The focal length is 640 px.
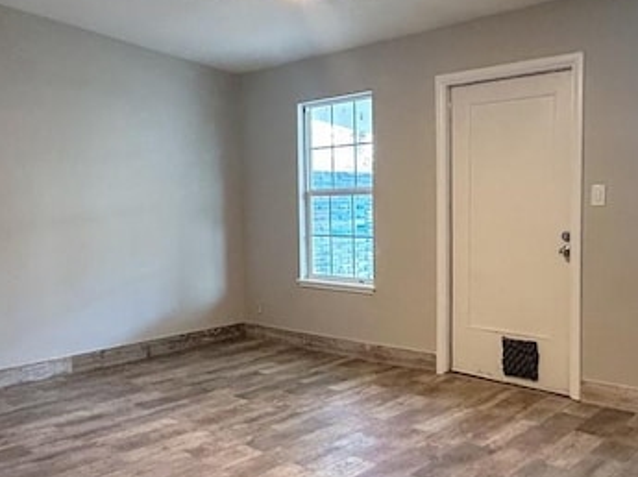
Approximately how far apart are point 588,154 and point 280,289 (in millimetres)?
2878

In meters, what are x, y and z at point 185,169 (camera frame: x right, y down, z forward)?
(-1.11, -0.58, 5.44)

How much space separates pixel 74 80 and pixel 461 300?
126 inches

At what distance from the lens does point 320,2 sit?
4.00m

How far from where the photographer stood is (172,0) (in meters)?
4.11

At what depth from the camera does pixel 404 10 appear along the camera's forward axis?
4054 millimetres

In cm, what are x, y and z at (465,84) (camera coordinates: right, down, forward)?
(99, -103, 426)

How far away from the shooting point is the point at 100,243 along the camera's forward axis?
16.2 ft

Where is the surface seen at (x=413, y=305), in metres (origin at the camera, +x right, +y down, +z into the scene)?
(0.69, 0.49, 4.65)

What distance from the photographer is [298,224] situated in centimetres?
543

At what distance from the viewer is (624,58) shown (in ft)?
11.6

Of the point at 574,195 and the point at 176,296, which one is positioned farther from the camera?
the point at 176,296

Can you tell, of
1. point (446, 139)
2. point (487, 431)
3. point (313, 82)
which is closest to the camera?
point (487, 431)

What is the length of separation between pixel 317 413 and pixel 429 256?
1.45 meters

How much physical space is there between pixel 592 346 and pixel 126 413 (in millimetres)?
2774

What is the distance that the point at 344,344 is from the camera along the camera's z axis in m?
5.11

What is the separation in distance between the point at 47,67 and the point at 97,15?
519mm

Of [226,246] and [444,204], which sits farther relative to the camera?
[226,246]

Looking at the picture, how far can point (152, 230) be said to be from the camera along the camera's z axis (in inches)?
206

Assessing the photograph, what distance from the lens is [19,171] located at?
4478 mm

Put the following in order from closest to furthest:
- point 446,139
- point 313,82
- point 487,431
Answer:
point 487,431
point 446,139
point 313,82

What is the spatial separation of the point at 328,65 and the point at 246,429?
2919mm

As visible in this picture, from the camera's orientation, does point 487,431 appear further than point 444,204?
No
